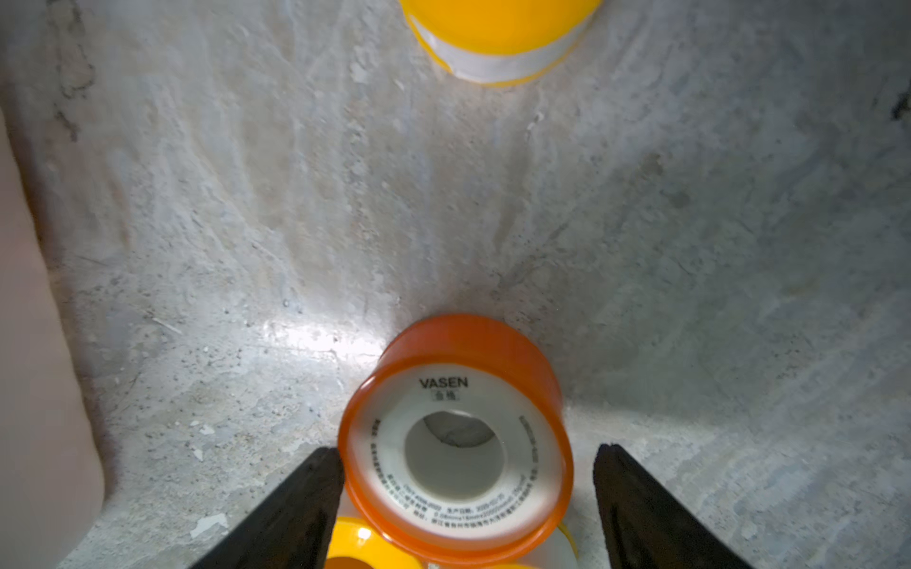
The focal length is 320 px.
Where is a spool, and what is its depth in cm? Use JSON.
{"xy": [466, 500], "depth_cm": 9.9}
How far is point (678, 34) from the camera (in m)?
0.087
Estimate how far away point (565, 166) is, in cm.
9.6
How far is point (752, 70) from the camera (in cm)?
8.8
